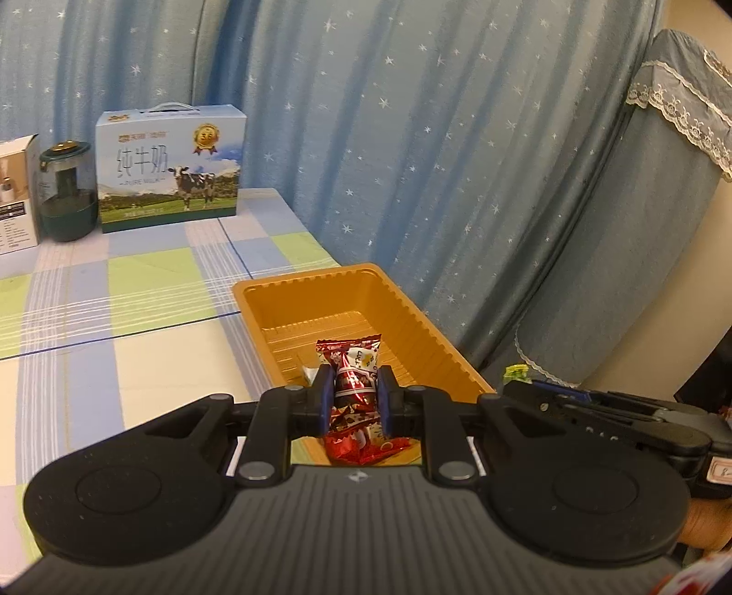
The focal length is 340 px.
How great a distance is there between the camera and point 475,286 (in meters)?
1.173

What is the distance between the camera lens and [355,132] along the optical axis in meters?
0.806

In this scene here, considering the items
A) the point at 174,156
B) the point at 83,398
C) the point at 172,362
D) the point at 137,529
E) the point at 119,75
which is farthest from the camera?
the point at 119,75

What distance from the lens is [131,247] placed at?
48.8cm

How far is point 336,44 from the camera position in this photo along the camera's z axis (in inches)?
25.30

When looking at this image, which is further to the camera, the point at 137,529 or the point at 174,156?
the point at 174,156

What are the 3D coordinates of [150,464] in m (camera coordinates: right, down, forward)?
(-0.043, 0.036, 0.054)

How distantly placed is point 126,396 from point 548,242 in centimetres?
131.2

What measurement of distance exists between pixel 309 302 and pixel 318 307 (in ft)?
0.062

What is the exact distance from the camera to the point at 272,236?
2.033 ft

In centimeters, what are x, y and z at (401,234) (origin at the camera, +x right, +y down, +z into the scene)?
(14.7, -18.4, 111.9)

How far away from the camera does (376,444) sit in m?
0.291

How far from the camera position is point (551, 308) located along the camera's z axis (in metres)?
1.074

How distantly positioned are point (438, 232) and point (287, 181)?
0.552 meters

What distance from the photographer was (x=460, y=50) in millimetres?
721

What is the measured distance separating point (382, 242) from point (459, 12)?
74.7cm

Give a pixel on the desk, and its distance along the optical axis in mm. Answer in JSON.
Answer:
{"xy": [137, 293], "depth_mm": 416}

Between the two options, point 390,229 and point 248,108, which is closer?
point 248,108
